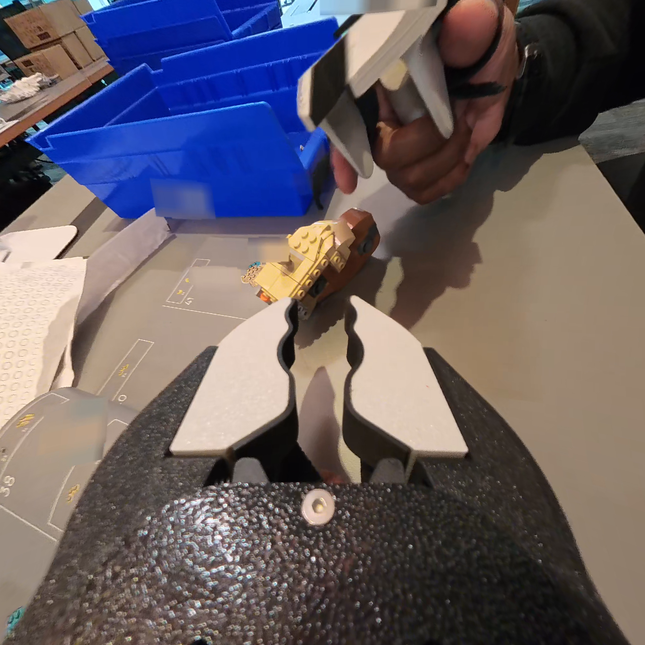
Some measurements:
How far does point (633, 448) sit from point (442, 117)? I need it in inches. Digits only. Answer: 7
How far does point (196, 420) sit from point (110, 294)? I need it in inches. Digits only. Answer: 11
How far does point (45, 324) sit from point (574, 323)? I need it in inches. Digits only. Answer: 15
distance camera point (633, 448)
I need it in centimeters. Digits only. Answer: 13
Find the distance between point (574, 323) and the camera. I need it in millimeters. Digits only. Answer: 166
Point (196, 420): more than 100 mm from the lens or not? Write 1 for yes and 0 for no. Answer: 0
